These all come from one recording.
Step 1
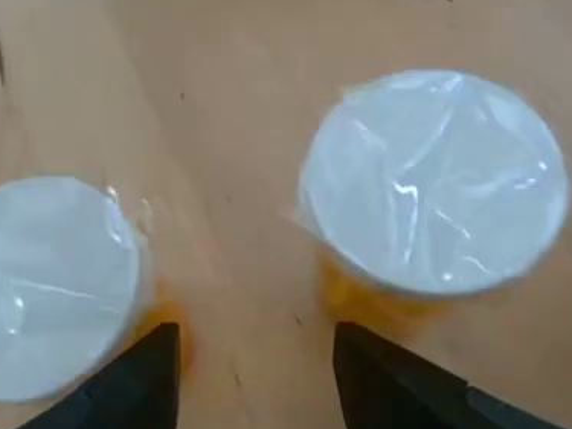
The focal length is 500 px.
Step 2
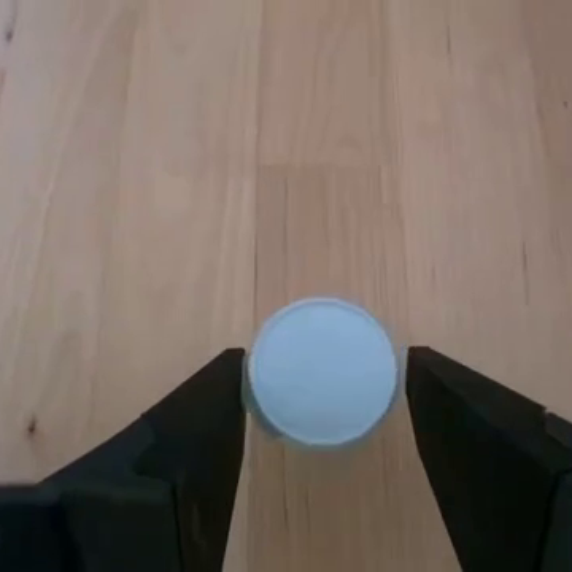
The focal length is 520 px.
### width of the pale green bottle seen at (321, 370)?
0.026 meters

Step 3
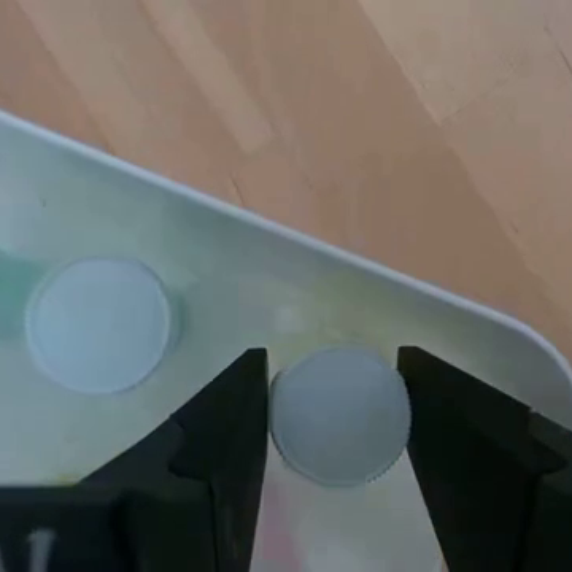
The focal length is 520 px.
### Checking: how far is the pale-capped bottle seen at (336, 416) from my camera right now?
0.093 meters

